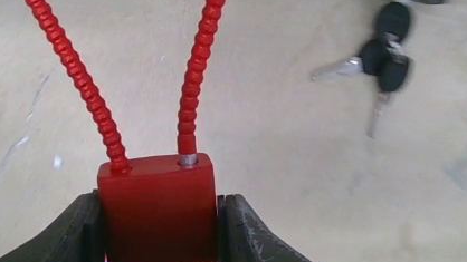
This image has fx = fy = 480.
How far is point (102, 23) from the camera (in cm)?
24.9
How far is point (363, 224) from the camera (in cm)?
32.3
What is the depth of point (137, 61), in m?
0.26
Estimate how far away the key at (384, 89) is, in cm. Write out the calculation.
True size ≈ 4.5 cm
Endpoints: (369, 121), (402, 56)
Apparent size = √((402 - 369)² + (121 - 56)²) = 73 px
Distance = focal length · true size / apparent size = 480 · 4.5 / 73 = 29.6 cm
